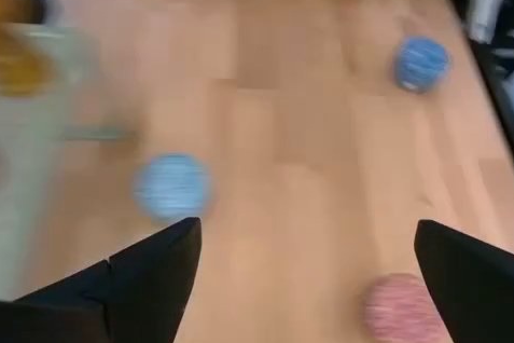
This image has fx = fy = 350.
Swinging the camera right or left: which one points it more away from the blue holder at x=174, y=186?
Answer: right
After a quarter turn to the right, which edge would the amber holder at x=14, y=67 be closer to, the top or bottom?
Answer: top
